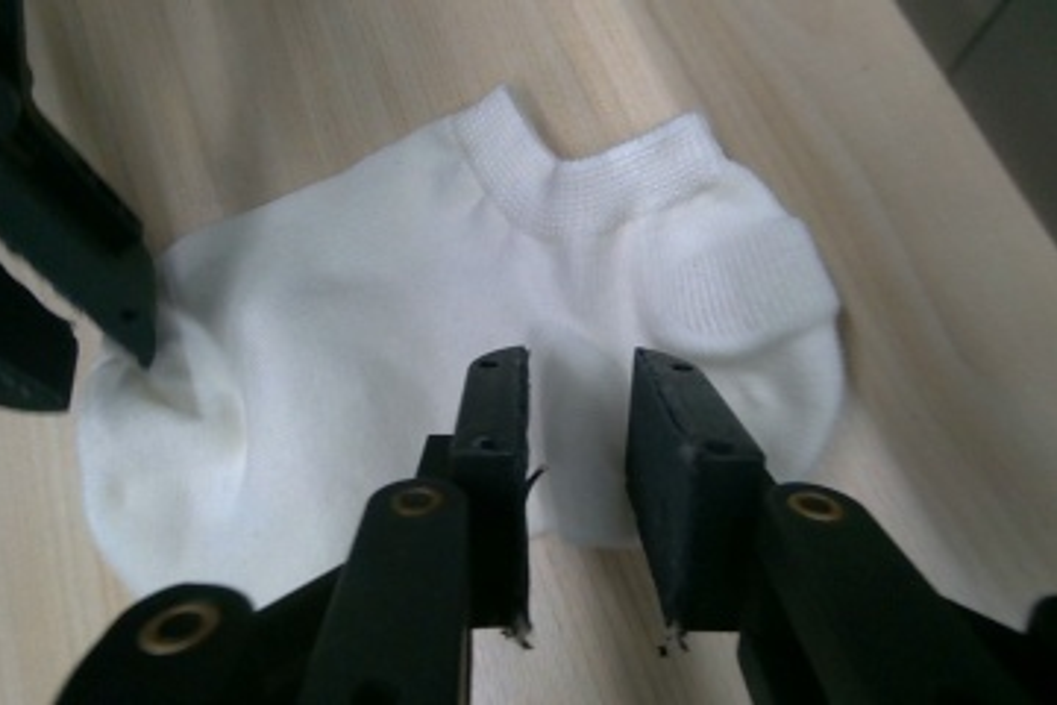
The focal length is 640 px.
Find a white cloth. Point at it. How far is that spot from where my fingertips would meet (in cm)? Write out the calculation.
Where the fingertips would meet: at (566, 389), depth: about 11.2 cm
White cloth: at (477, 245), depth: about 13.1 cm
Forward = object depth - fingertip depth = 13.1 - 11.2 = 1.9 cm
Right of the fingertips: about -1.7 cm
Down from the fingertips: about -2.9 cm
Total distance = sqrt(forward^2 + right^2 + down^2) = sqrt(1.9^2 + (-1.7)^2 + (-2.9)^2) = 3.9 cm
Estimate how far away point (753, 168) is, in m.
0.125
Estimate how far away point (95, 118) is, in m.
0.153
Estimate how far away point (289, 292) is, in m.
0.137
